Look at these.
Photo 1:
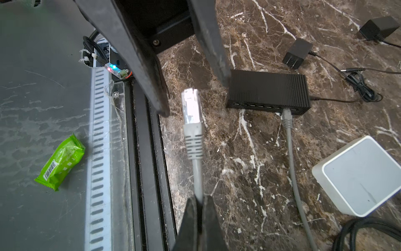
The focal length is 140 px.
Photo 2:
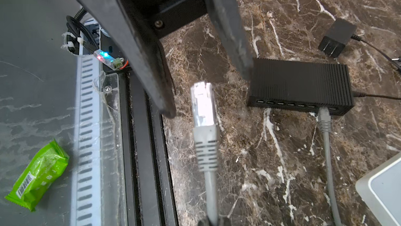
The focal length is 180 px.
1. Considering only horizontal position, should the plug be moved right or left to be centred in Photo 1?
Left.
